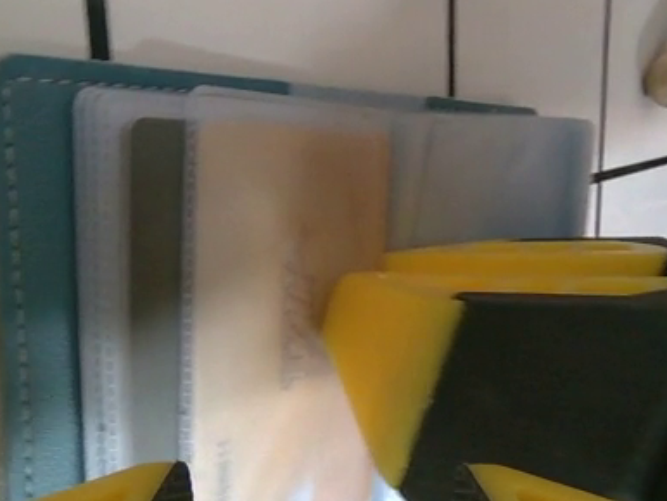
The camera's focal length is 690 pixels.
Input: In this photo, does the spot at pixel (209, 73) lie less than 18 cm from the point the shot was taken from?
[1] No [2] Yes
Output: 2
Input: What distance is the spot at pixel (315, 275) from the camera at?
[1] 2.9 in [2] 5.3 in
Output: 2
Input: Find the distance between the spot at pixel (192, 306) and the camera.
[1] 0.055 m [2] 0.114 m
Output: 2
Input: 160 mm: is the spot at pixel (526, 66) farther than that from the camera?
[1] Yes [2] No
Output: 1
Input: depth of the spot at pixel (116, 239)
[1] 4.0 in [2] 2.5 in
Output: 1
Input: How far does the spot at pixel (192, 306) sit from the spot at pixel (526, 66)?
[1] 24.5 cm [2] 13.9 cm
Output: 2
